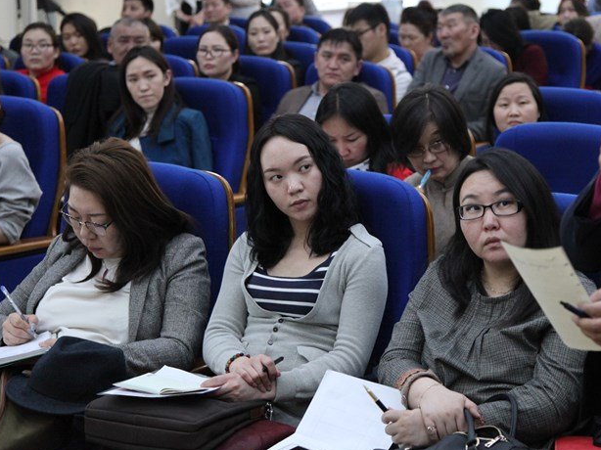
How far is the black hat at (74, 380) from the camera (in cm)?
224.0
